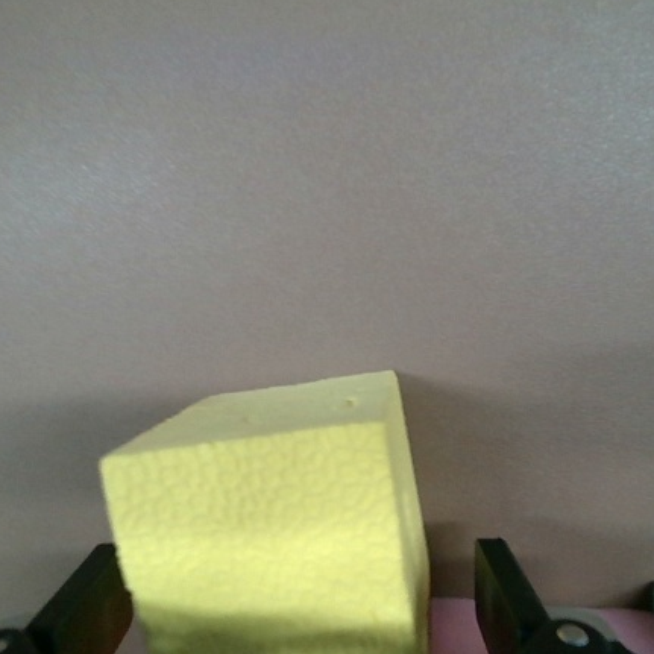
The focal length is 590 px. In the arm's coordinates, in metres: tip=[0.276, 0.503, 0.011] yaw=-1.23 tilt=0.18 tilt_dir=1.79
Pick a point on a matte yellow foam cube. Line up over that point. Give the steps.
Matte yellow foam cube: pixel (267, 525)
Going straight down, the gripper lands at: (304, 548)
Offset right in the image ~ 0.005 m, ignoring height (the point only appears left of the landing spot because of the viewpoint)
Offset up in the image ~ 0.027 m
Image right, in the arm's axes = (cos(yaw), sin(yaw)) = (cos(-1.23), sin(-1.23)) = (0.334, -0.942)
Image up, in the arm's axes = (-sin(yaw), cos(yaw)) = (0.942, 0.334)
Move = offset right * image right + offset up * image up = 0.005 * (0.334, -0.942) + 0.027 * (0.942, 0.334) = (0.027, 0.004) m
New position = tip + move = (0.276, 0.503) + (0.027, 0.004) = (0.303, 0.507) m
Distance to move = sqrt(0.027**2 + 0.004**2) = 0.027 m
Already lined up (within 0.02 m)? 0.027 >= 0.02, so no
